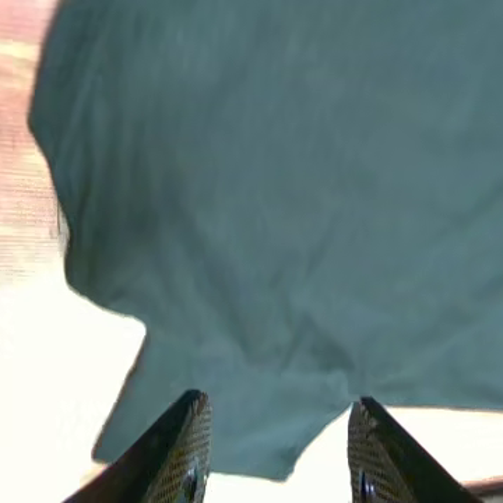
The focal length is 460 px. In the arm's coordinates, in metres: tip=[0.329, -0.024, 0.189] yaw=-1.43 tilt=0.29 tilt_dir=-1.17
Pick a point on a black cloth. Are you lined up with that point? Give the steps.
Black cloth: pixel (394, 189)
Spot straight below the gripper: (190, 188)
Offset right in the picture ≈ 0.138 m
Offset up in the picture ≈ -0.008 m
Picture right, in the arm's axes = (cos(yaw), sin(yaw)) = (cos(-1.43), sin(-1.43)) = (0.140, -0.990)
Picture up, in the arm's axes = (-sin(yaw), cos(yaw)) = (0.990, 0.140)
Move = offset right · picture right + offset up · picture up = 0.138 · (0.140, -0.990) + (-0.008) · (0.990, 0.140) = (0.011, -0.138) m
Goal = tip + move = (0.329, -0.024) + (0.011, -0.138) = (0.340, -0.162) m
Length of the move = √(0.011² + (-0.138)²) = 0.138 m
Lined up (within 0.02 m)? 0.138 ≥ 0.02, so no
